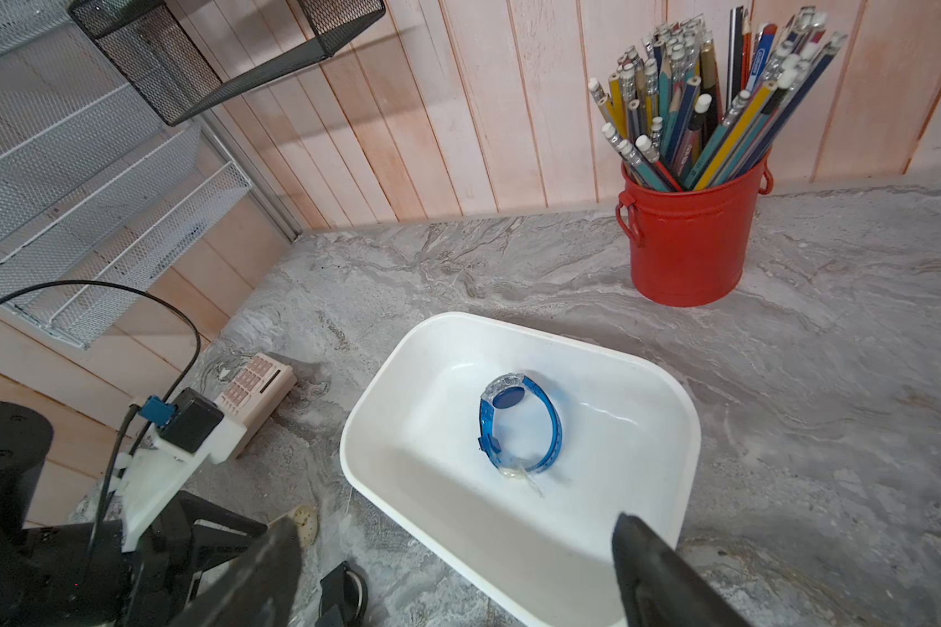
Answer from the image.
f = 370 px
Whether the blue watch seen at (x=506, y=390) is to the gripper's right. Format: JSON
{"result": true}
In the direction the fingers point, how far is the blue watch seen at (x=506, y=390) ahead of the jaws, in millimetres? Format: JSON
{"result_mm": 203}
